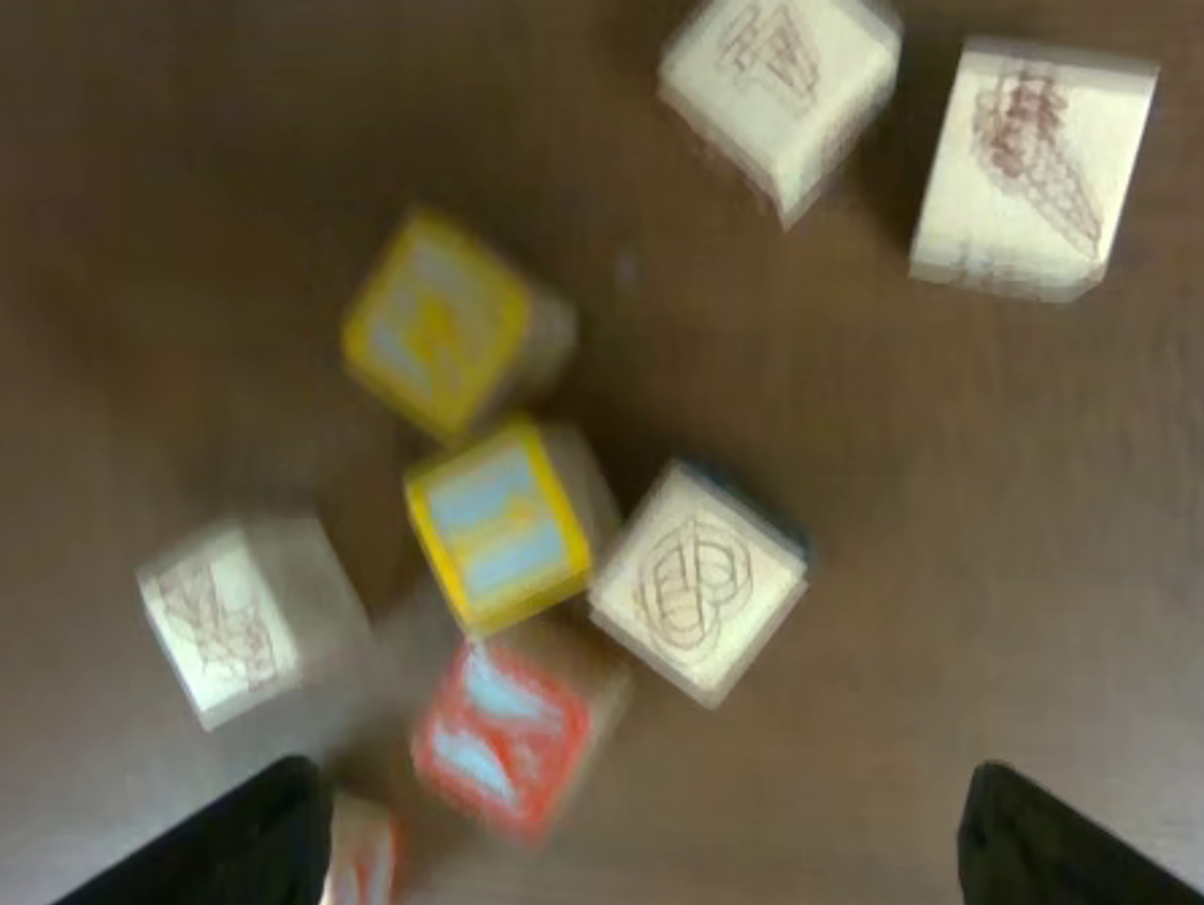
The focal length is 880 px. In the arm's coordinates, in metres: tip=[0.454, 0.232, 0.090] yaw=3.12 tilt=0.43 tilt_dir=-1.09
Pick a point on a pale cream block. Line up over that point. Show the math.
Pale cream block: at (697, 582)
Spot straight below the gripper: (724, 652)
Offset right in the picture ≈ -0.005 m
Offset up in the picture ≈ 0.013 m
Picture right, in the arm's axes = (cos(yaw), sin(yaw)) = (cos(3.12), sin(3.12)) = (-1.000, 0.022)
Picture up, in the arm's axes = (-sin(yaw), cos(yaw)) = (-0.022, -1.000)
Move = offset right × picture right + offset up × picture up = -0.005 × (-1.000, 0.022) + 0.013 × (-0.022, -1.000) = (0.005, -0.013) m
New position = tip + move = (0.454, 0.232) + (0.005, -0.013) = (0.459, 0.219) m
Length of the move = √(0.005² + (-0.013)²) = 0.014 m
Lined up already (within 0.02 m)? 0.014 < 0.02, so yes
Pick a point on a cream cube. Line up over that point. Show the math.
Cream cube: at (1054, 104)
Spot straight below the gripper: (724, 652)
Offset right in the picture ≈ 0.054 m
Offset up in the picture ≈ 0.094 m
Picture right, in the arm's axes = (cos(yaw), sin(yaw)) = (cos(3.12), sin(3.12)) = (-1.000, 0.022)
Picture up, in the arm's axes = (-sin(yaw), cos(yaw)) = (-0.022, -1.000)
Move = offset right × picture right + offset up × picture up = 0.054 × (-1.000, 0.022) + 0.094 × (-0.022, -1.000) = (-0.056, -0.093) m
New position = tip + move = (0.454, 0.232) + (-0.056, -0.093) = (0.398, 0.139) m
Length of the move = √((-0.056)² + (-0.093)²) = 0.109 m
Lined up already (within 0.02 m)? 0.109 ≥ 0.02, so no
